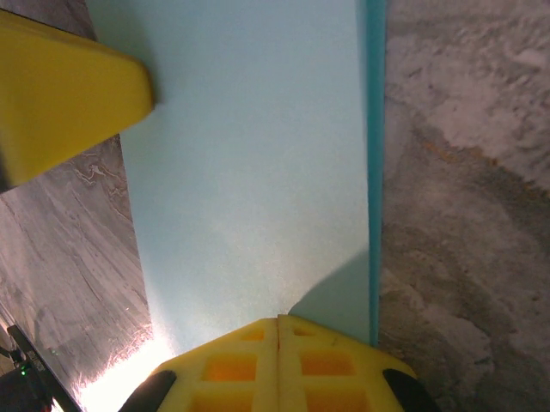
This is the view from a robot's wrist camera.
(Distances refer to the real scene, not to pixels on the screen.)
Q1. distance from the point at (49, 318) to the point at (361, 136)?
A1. about 33.9 cm

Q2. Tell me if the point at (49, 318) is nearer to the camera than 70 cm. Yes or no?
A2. yes

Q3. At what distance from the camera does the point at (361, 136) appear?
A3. about 6.4 cm

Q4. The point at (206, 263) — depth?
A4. about 10.9 cm

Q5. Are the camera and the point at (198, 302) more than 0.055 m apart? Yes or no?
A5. yes

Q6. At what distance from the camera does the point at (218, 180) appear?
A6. about 9.4 cm

